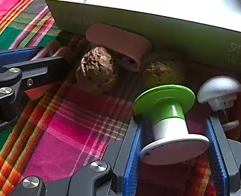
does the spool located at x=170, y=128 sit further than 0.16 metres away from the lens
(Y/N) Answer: N
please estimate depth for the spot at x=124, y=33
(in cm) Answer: 15.0
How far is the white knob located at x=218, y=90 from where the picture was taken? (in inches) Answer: 4.3
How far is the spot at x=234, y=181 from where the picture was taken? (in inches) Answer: 2.7
